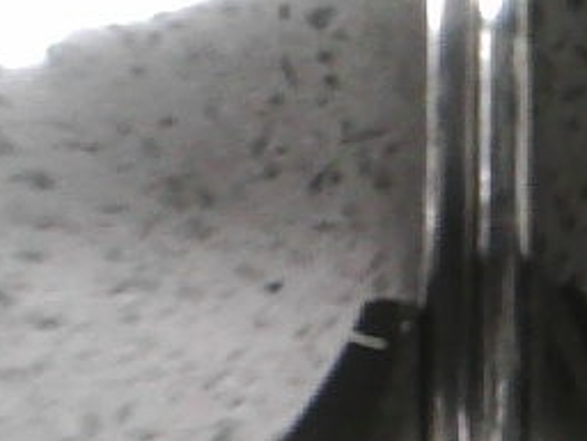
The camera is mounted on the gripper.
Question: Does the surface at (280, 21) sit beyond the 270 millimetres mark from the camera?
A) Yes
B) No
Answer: B)

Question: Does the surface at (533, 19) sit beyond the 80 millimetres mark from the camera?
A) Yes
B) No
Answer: A)

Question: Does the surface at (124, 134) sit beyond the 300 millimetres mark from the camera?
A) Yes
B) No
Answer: B)

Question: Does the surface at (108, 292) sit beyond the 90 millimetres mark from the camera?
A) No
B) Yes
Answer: B)

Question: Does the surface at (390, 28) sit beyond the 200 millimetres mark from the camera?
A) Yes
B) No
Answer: B)

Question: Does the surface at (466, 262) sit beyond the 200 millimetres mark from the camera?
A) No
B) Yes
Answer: A)

